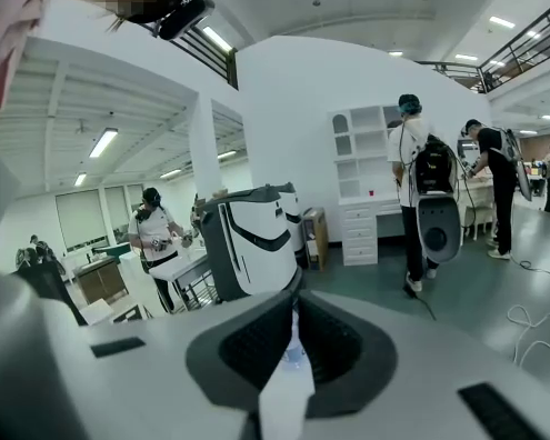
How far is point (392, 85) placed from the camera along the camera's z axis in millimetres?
1477

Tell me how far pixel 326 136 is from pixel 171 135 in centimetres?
295.9

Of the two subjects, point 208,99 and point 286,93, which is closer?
point 208,99

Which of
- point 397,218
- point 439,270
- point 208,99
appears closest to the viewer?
point 439,270

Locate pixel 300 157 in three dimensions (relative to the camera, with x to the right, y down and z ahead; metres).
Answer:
(0.348, -0.876, 2.218)

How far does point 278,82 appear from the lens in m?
2.06

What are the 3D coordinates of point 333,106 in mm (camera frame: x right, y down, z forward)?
(759, -1519, 1860)

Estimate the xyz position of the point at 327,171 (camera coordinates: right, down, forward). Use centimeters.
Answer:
(69.8, -65.1, 212.6)

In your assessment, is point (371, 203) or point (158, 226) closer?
point (371, 203)

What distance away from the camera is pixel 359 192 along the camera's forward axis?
1904 mm

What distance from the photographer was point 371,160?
5.831ft

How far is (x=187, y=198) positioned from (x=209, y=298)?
442.8 cm

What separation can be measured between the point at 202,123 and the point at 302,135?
50.96 inches

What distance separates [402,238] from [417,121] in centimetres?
168.3

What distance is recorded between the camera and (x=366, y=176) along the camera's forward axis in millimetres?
1842

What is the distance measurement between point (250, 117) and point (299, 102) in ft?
2.65

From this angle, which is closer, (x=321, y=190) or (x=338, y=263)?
(x=338, y=263)

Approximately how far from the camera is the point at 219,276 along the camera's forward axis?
140.6cm

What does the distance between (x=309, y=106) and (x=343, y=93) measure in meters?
0.50

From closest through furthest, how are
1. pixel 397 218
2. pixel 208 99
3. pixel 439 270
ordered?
pixel 439 270 → pixel 208 99 → pixel 397 218

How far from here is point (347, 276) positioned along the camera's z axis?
64.59 inches

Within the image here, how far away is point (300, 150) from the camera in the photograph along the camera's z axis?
219.4 cm

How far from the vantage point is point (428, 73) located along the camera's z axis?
4.009ft
